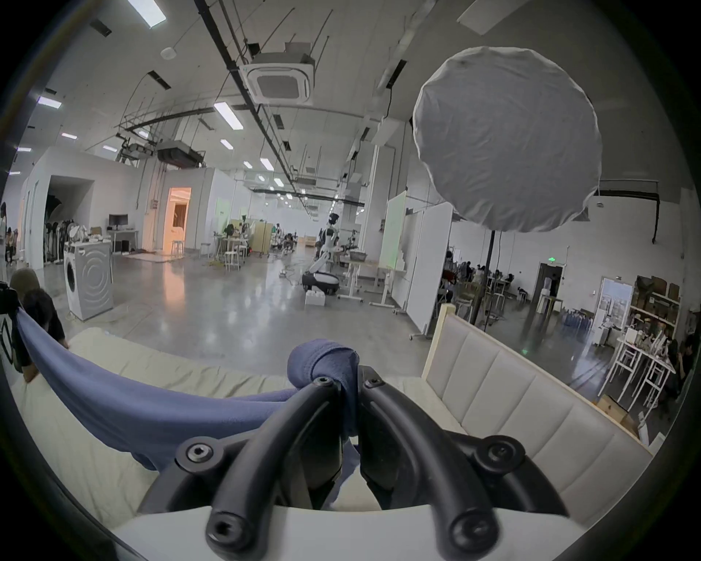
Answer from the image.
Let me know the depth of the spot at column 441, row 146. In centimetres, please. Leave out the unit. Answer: 66.1
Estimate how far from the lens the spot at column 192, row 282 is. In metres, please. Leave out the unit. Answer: 3.267
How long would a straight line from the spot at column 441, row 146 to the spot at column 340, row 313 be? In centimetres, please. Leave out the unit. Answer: 271.2
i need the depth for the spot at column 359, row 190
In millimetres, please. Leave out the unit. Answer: 6797
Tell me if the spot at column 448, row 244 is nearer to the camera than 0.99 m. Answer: no
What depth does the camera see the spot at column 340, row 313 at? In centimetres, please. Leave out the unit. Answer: 311.5
